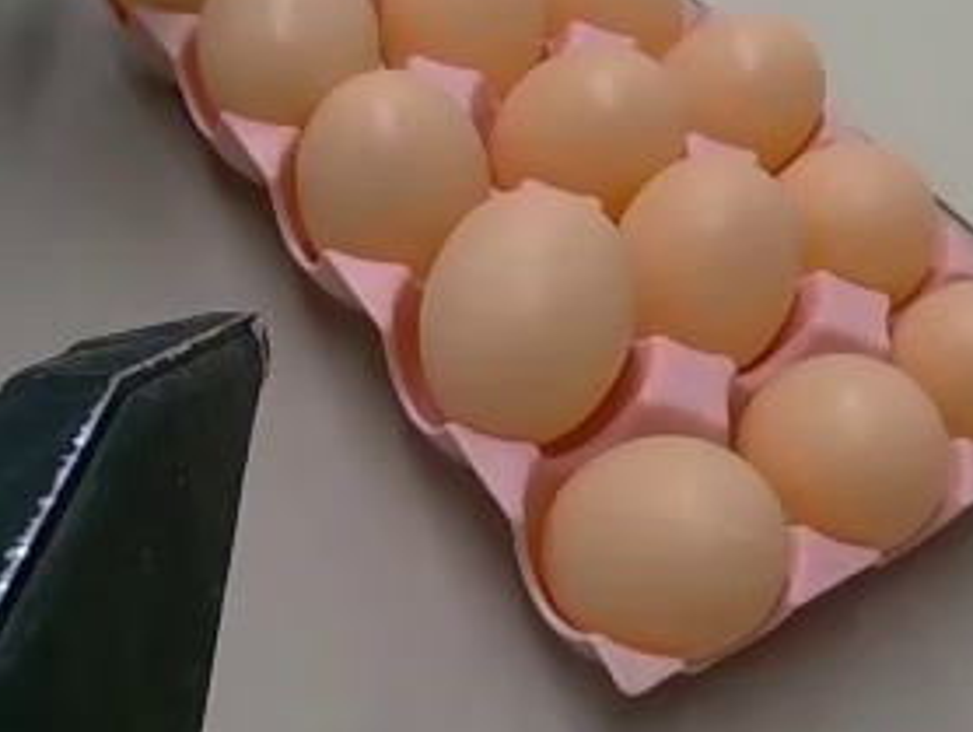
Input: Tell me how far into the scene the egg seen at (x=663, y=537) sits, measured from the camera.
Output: Around 9.4 in.
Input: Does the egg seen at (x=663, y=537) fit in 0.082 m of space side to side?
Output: Yep.
